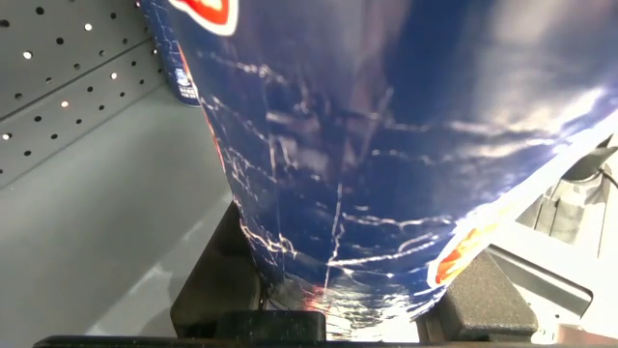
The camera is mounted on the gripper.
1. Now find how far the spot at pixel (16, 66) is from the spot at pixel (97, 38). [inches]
2.5 in
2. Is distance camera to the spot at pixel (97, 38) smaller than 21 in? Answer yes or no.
Yes
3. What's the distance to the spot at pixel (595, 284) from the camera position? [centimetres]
39.5 cm
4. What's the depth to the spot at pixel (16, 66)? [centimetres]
23.5 cm
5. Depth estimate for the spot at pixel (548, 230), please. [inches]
17.4 in
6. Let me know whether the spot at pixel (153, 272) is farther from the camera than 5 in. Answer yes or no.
Yes
